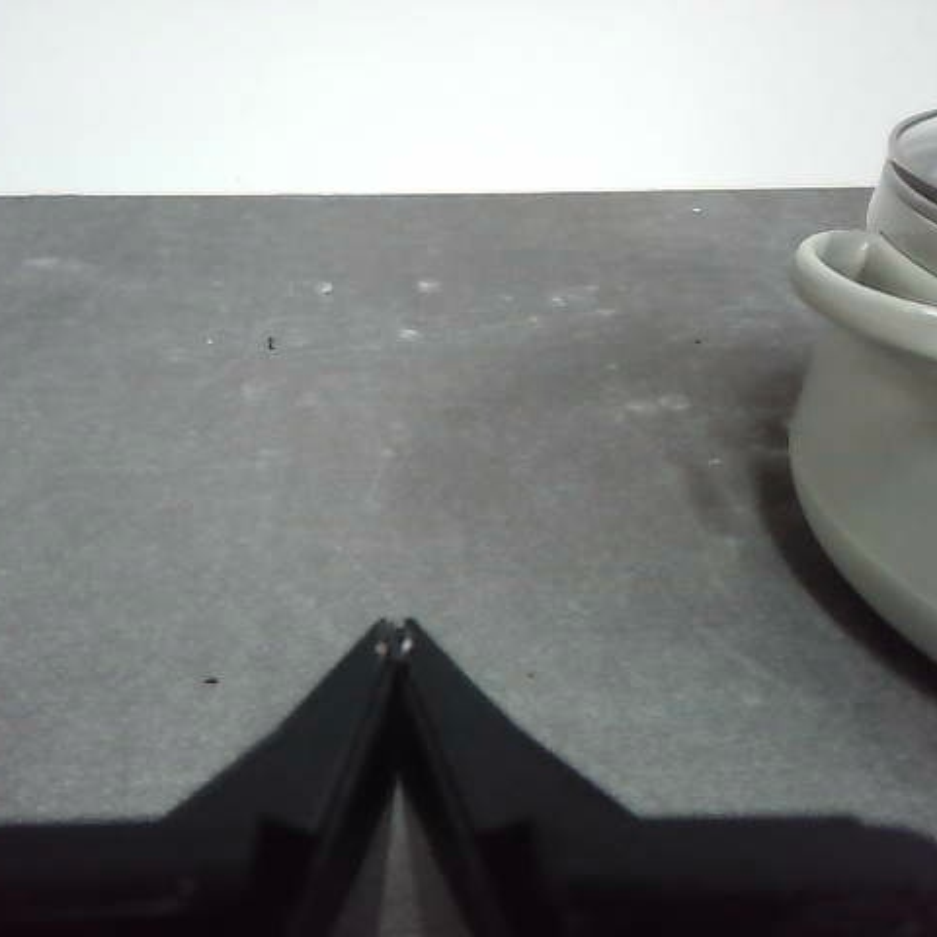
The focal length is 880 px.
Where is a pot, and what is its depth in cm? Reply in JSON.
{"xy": [898, 420], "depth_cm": 25.8}
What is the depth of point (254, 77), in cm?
68.3
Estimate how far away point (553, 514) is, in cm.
35.8
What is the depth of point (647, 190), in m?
0.739
